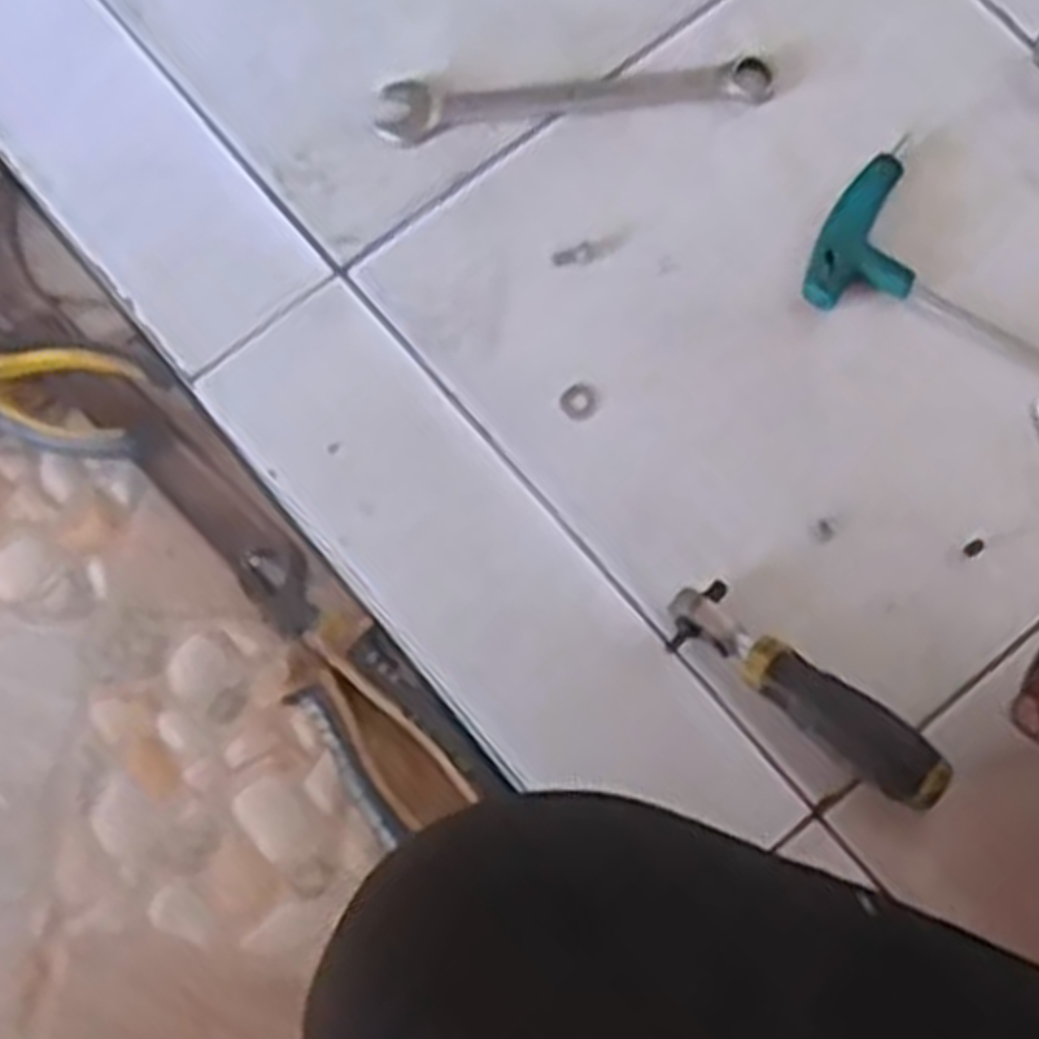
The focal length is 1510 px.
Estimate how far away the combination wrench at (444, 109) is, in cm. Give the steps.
Opposite edges: (374, 115), (774, 86)
Real size parallel to the image plane ≈ 17.7 cm
Size in the image = sqrt((774 - 374)^2 + (115 - 86)^2) = 401 px
Depth = focal length * real size / size in the image = 1510 * 17.7 / 401 = 66.7 cm
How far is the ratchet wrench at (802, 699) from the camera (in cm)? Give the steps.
Opposite edges: (672, 600), (947, 788)
Real size parallel to the image plane ≈ 12.8 cm
Size in the image = sqrt((947 - 672)^2 + (788 - 600)^2) = 333 px
Depth = focal length * real size / size in the image = 1510 * 12.8 / 333 = 58.0 cm
